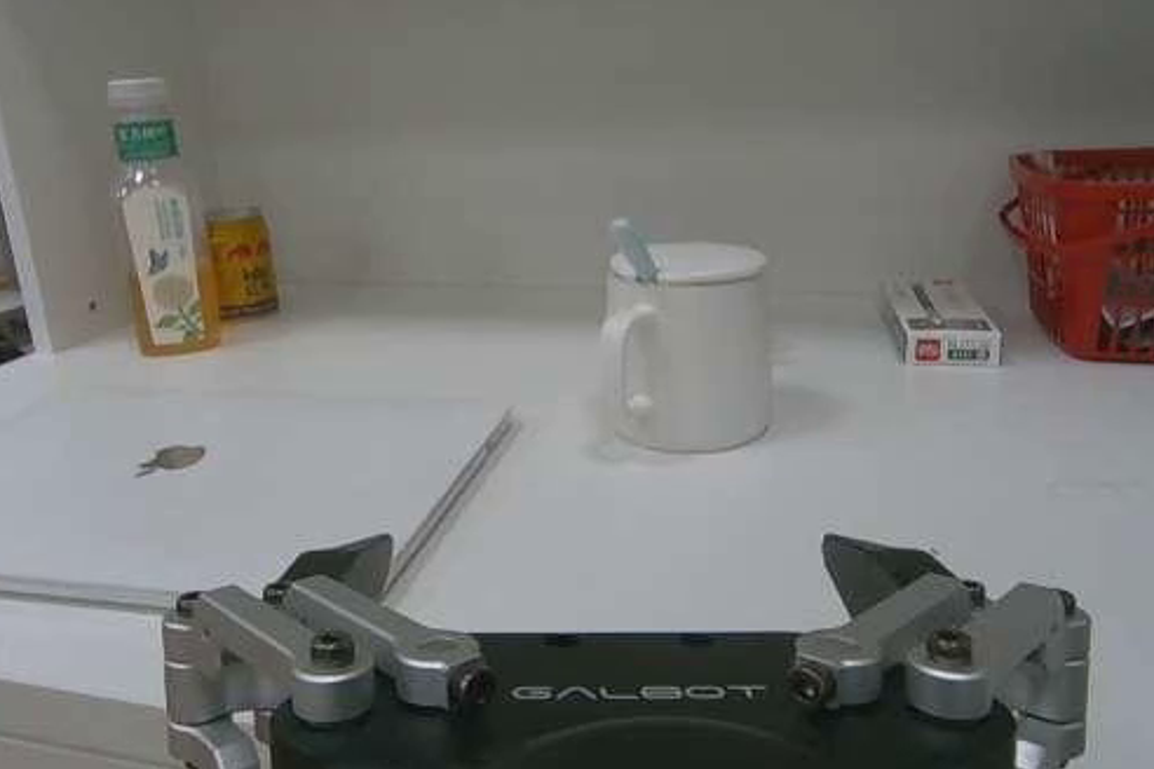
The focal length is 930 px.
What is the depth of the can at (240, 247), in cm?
77.7
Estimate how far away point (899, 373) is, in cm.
58.1
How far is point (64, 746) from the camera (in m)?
0.326
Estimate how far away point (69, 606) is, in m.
0.367
